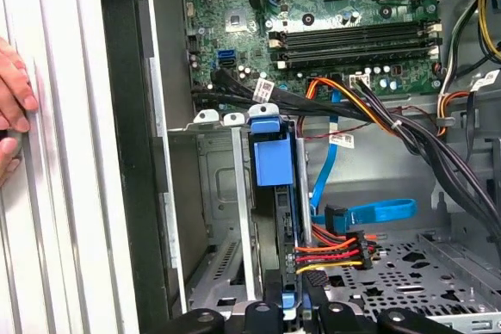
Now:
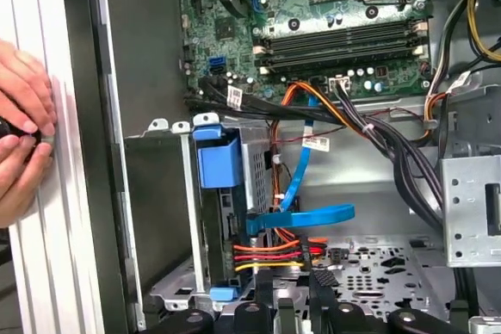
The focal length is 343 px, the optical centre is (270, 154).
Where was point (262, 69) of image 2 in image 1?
[279, 63]
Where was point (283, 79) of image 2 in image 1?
[299, 75]
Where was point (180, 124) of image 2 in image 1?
[232, 115]
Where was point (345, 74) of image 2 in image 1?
[363, 71]
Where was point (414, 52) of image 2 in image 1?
[430, 52]
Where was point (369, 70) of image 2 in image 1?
[385, 68]
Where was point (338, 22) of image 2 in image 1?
[353, 20]
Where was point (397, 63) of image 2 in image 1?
[409, 62]
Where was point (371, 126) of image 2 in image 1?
[399, 122]
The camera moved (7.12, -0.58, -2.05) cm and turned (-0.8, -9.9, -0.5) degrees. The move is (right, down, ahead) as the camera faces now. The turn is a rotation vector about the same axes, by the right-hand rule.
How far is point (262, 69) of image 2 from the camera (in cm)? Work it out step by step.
Same point in image 1: (279, 63)
Lens distortion: small
With the camera's turn undone = (279, 63) rotated by (0.8, 9.9, 0.5) degrees = (340, 56)
Disparity in x = 340 − 262 = 78 px
Pixels from centre = 340 − 270 = 70 px
Depth = (focal length × move right − pixels from centre × move ahead) ÷ disparity = (343 × 7.12 − 70 × (-2.05)) ÷ 78 = (2442.16 − (-143.5)) ÷ 78 = 2585.66 ÷ 78 = 33.1 cm
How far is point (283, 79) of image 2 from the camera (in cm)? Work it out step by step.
Same point in image 1: (299, 75)
Lens distortion: small
With the camera's turn undone = (299, 75) rotated by (0.8, 9.9, 0.5) degrees = (361, 68)
Disparity in x = 361 − 283 = 78 px
Pixels from centre = 361 − 270 = 91 px
Depth = (focal length × move right − pixels from centre × move ahead) ÷ disparity = (343 × 7.12 − 91 × (-2.05)) ÷ 78 = (2442.16 − (-186.55)) ÷ 78 = 2628.71 ÷ 78 = 33.7 cm
